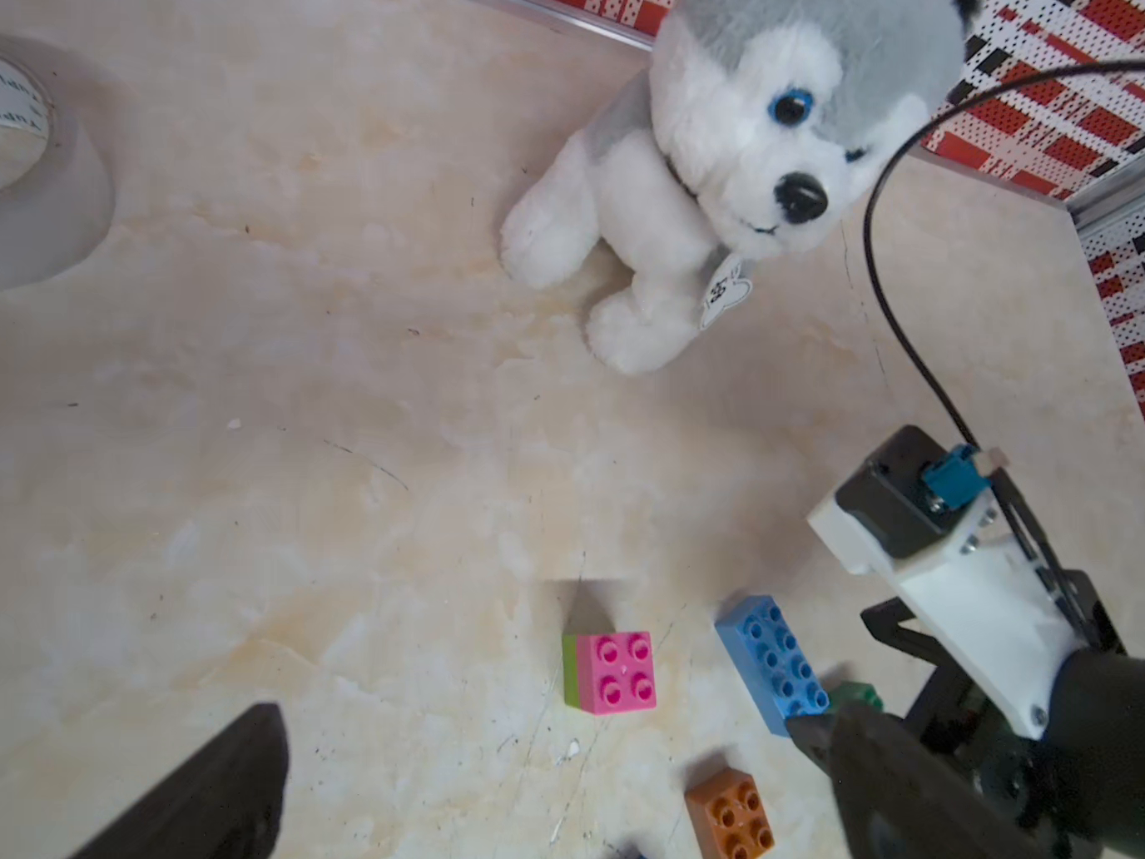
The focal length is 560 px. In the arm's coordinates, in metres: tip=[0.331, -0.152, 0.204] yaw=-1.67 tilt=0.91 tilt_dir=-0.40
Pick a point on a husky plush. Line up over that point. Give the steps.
Husky plush: at (716, 171)
Going straight down, the gripper lands at: (411, 683)
Error right in the image ≈ 0.085 m
Error up in the image ≈ 0.181 m
Image right, in the arm's axes = (cos(yaw), sin(yaw)) = (cos(-1.67), sin(-1.67)) = (-0.099, -0.995)
Image up, in the arm's axes = (-sin(yaw), cos(yaw)) = (0.995, -0.099)
Move = error right × image right + error up × image up = 0.085 × (-0.099, -0.995) + 0.181 × (0.995, -0.099) = (0.172, -0.102) m
Goal = tip + move = (0.331, -0.152) + (0.172, -0.102) = (0.503, -0.254) m
Distance to move = √(0.172² + (-0.102)²) = 0.200 m
Already lined up (within 0.02 m)? 0.200 ≥ 0.02, so no
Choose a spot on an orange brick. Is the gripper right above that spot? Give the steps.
Orange brick: at (721, 802)
Going straight down, the gripper lands at: (411, 683)
Error right in the image ≈ 0.152 m
Error up in the image ≈ -0.052 m
Image right, in the arm's axes = (cos(yaw), sin(yaw)) = (cos(-1.67), sin(-1.67)) = (-0.099, -0.995)
Image up, in the arm's axes = (-sin(yaw), cos(yaw)) = (0.995, -0.099)
Move = error right × image right + error up × image up = 0.152 × (-0.099, -0.995) + (-0.052) × (0.995, -0.099) = (-0.067, -0.146) m
Goal = tip + move = (0.331, -0.152) + (-0.067, -0.146) = (0.264, -0.298) m
Distance to move = √((-0.067)² + (-0.146)²) = 0.161 m
Lined up (within 0.02 m)? 0.161 ≥ 0.02, so no
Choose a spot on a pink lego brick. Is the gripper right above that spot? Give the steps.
Pink lego brick: at (610, 684)
Going straight down, the gripper lands at: (411, 683)
Error right in the image ≈ 0.082 m
Error up in the image ≈ -0.001 m
Image right, in the arm's axes = (cos(yaw), sin(yaw)) = (cos(-1.67), sin(-1.67)) = (-0.099, -0.995)
Image up, in the arm's axes = (-sin(yaw), cos(yaw)) = (0.995, -0.099)
Move = error right × image right + error up × image up = 0.082 × (-0.099, -0.995) + (-0.001) × (0.995, -0.099) = (-0.009, -0.081) m
Goal = tip + move = (0.331, -0.152) + (-0.009, -0.081) = (0.322, -0.233) m
Distance to move = √((-0.009)² + (-0.081)²) = 0.081 m
Lined up (within 0.02 m)? 0.081 ≥ 0.02, so no
